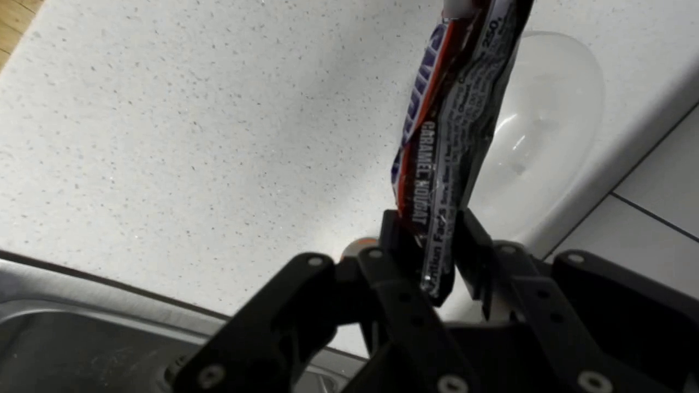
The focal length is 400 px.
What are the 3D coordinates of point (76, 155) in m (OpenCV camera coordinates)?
(-0.207, -0.031, 0.301)

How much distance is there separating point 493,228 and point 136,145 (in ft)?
1.34

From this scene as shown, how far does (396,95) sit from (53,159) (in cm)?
28.1

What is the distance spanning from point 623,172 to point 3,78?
676 millimetres

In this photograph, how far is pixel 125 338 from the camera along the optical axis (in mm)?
399

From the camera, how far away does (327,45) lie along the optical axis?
0.33m

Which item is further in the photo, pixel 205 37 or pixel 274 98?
pixel 274 98

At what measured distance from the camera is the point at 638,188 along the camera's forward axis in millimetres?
553

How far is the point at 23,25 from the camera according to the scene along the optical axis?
0.25 meters

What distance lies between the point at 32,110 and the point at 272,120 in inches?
6.53

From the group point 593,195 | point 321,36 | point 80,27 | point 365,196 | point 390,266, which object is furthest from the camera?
point 593,195

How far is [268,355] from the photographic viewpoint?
3.46 inches

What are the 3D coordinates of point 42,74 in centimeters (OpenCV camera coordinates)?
(-20.7, -8.2, 26.8)

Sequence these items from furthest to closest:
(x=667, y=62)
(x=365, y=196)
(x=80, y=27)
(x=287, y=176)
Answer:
(x=667, y=62)
(x=365, y=196)
(x=287, y=176)
(x=80, y=27)

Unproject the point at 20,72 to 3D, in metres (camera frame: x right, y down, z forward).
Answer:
(-0.217, -0.081, 0.263)

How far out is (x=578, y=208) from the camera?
56.8 centimetres

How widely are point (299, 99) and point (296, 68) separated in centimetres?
2.6

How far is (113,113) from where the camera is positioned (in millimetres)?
295

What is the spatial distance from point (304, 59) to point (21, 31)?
185 millimetres

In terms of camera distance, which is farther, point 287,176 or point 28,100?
point 287,176

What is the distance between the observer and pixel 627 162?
1.810ft

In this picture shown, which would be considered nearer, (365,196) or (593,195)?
(365,196)

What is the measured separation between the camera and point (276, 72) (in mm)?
324
